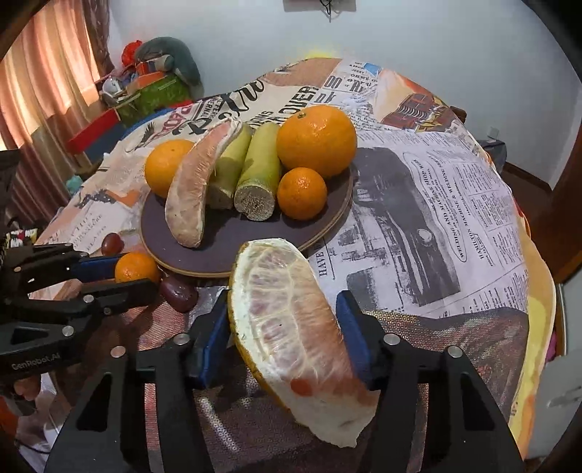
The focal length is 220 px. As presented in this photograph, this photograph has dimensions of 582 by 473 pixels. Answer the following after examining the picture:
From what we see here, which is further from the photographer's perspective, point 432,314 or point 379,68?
point 379,68

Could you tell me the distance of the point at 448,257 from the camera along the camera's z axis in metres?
0.139

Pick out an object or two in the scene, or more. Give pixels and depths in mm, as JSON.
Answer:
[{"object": "pomelo wedge", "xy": [291, 320], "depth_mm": 93}]

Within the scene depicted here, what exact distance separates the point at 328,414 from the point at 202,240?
14.5 centimetres

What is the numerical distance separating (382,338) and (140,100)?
1.689 metres

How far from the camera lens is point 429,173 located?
186 mm

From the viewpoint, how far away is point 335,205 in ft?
0.516

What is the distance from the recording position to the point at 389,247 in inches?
5.59

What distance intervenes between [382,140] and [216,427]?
30.2 centimetres

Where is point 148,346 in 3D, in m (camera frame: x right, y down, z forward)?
(-0.088, 0.068, 0.115)

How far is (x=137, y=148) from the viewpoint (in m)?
0.304

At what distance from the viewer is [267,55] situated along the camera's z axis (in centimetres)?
106.7

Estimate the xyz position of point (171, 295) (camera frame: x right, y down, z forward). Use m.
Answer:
(-0.072, 0.034, 0.128)

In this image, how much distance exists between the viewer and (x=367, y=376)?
6.3 centimetres

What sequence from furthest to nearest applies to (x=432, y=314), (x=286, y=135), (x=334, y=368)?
(x=286, y=135) > (x=432, y=314) > (x=334, y=368)

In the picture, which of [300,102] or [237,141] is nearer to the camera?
[237,141]

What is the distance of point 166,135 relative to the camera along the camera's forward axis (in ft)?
1.008

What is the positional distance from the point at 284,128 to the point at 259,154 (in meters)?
0.030
